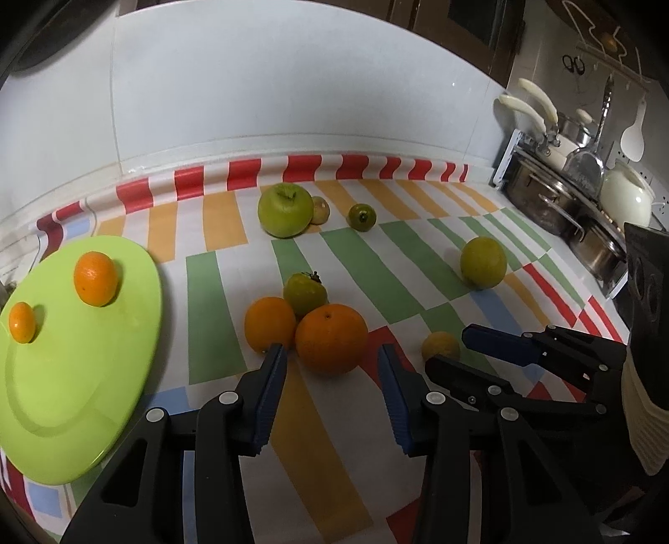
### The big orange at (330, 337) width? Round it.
4 centimeters

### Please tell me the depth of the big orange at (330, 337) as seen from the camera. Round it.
13 centimeters

